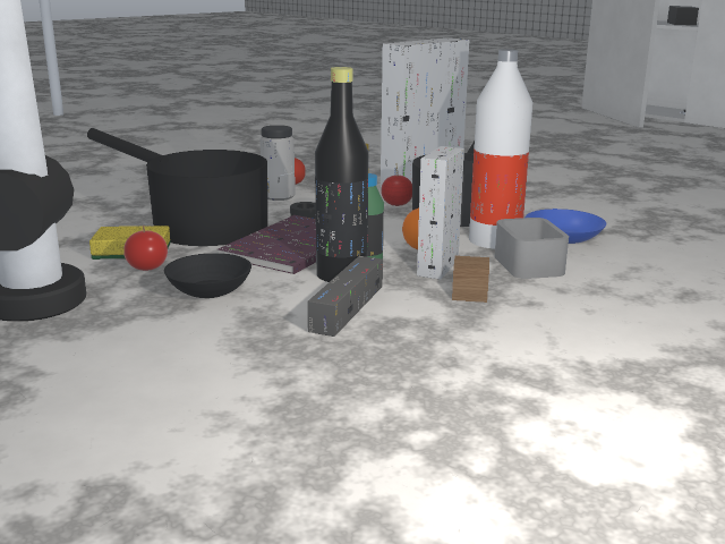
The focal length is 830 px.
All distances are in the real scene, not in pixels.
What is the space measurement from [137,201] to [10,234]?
55.7 centimetres

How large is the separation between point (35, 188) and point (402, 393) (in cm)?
51.9

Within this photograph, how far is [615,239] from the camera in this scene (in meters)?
1.395

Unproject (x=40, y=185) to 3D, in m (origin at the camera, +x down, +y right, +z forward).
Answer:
(-0.108, -0.402, 1.038)

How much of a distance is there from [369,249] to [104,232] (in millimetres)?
421

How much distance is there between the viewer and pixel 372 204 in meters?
1.238

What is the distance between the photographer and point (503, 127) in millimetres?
1275

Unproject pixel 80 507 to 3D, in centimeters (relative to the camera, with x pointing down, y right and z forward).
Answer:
(20.2, -24.2, 71.5)

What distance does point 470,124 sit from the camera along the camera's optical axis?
7.673ft

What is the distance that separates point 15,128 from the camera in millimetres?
1012

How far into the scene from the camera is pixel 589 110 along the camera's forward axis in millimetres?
2548

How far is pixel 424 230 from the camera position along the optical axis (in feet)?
3.938

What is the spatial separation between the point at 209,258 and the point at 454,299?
0.363 metres

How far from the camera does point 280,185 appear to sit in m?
1.580

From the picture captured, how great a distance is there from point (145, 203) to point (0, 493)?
90.4 cm

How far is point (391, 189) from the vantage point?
1.538 meters

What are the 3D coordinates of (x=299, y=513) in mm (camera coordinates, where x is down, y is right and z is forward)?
(207, -54, 707)

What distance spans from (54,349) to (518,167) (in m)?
0.734
